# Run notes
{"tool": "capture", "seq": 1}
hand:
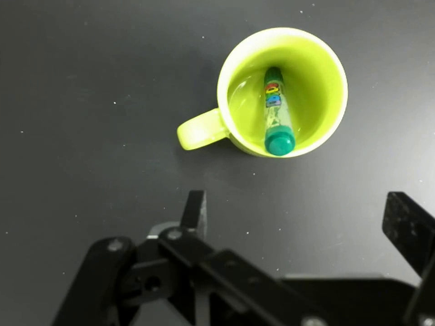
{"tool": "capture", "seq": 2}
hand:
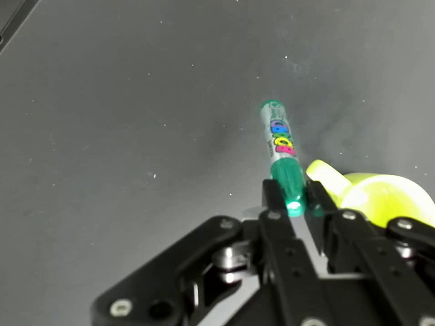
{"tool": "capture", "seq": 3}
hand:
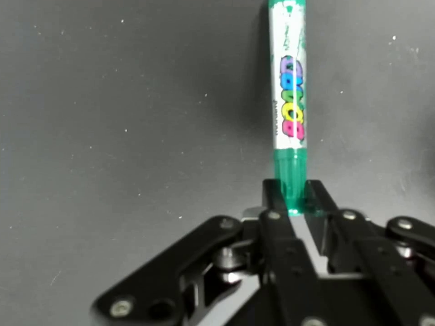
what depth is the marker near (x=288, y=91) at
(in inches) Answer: 6.2 inches.
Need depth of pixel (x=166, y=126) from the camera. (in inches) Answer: 8.2 inches.
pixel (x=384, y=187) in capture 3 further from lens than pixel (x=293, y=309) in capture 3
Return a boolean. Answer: True
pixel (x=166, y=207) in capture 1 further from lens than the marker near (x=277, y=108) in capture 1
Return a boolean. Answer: True
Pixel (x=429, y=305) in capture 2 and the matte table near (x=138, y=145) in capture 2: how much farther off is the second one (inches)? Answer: 13.5 inches.
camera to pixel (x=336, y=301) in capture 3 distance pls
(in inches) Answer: 3.3 inches.
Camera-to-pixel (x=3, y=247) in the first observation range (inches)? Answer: 12.6 inches.
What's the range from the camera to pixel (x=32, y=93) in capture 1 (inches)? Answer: 12.5 inches.
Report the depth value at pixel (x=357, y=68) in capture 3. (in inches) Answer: 7.4 inches.
